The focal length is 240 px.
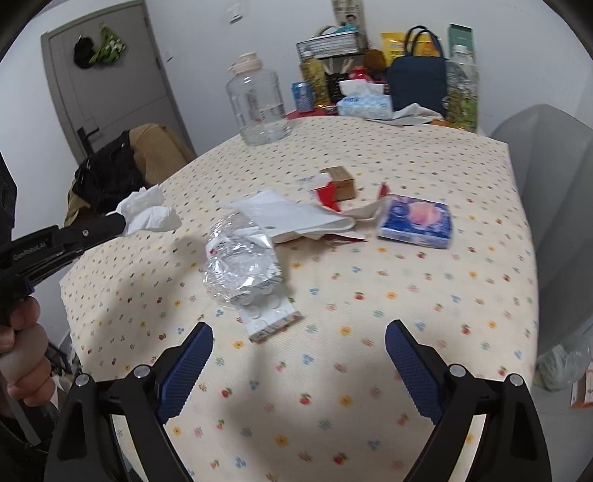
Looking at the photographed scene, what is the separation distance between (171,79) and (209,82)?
44.6cm

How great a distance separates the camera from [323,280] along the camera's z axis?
19.7cm

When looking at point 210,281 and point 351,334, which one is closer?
point 351,334

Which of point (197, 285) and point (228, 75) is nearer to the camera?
point (197, 285)

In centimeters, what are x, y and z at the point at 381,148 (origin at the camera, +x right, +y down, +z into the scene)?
(15.0, -16.7, 38.4)

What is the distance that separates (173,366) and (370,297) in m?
0.147

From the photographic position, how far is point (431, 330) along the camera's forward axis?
142mm

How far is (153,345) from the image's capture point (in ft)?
0.575

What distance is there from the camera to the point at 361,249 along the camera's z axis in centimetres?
21.5

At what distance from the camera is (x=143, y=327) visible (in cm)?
19.2

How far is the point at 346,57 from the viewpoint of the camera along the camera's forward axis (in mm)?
691

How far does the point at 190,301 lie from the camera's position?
207mm

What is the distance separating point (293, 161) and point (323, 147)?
0.233 ft

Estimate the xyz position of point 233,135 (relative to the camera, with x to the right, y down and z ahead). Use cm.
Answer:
(-41.1, -69.9, 143.0)

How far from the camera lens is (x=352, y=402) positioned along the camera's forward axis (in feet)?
0.392

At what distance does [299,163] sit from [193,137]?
1.661 metres

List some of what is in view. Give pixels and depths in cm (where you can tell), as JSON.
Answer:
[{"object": "blue tissue pack", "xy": [415, 222], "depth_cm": 19.8}, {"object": "flower-dotted cloth", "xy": [375, 320], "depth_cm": 15.9}, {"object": "tissue box", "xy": [365, 104], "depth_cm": 50.9}, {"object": "small brown box", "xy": [338, 181], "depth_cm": 26.0}, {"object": "large clear water jug", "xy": [258, 104]}, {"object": "crushed clear plastic wrapper", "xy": [239, 264]}]
